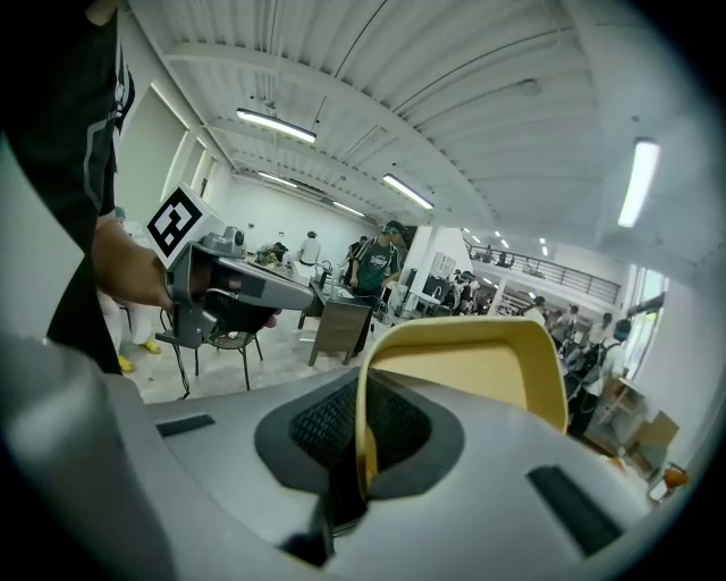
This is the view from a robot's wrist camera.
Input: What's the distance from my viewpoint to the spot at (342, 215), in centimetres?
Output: 564.6 centimetres
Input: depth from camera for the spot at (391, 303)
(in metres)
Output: 4.257 metres
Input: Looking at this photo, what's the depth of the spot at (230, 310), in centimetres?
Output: 15.4 centimetres
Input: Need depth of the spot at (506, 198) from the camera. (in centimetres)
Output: 199.3 centimetres
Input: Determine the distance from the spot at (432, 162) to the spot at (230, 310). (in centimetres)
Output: 266.1 centimetres
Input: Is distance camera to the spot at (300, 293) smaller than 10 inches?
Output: yes
